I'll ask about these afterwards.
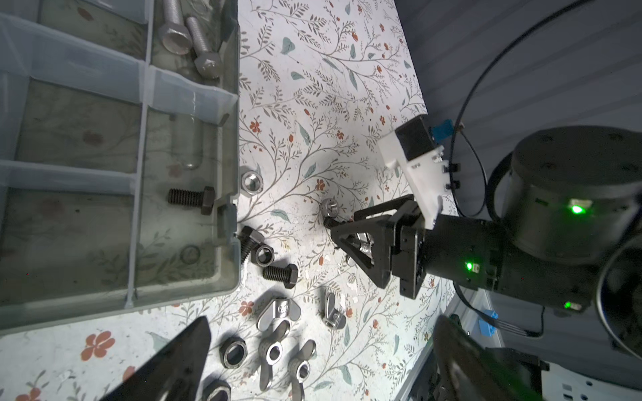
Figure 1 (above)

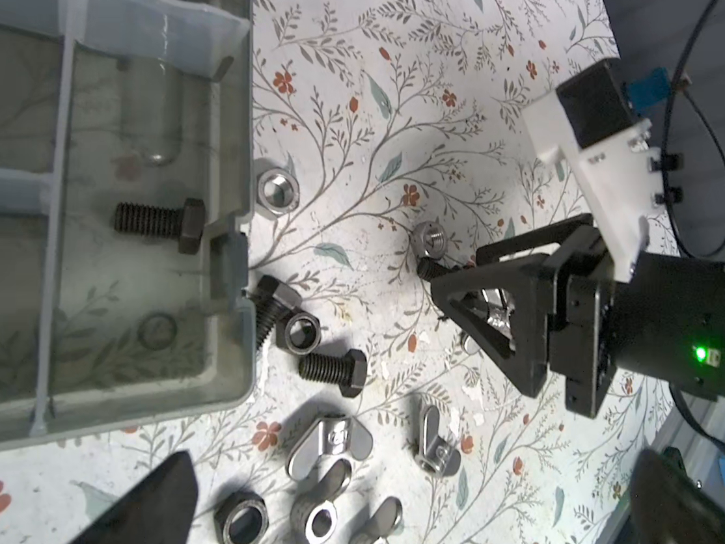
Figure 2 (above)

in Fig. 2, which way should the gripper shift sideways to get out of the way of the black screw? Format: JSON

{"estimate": "right"}

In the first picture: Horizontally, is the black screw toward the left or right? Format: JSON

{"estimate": "left"}

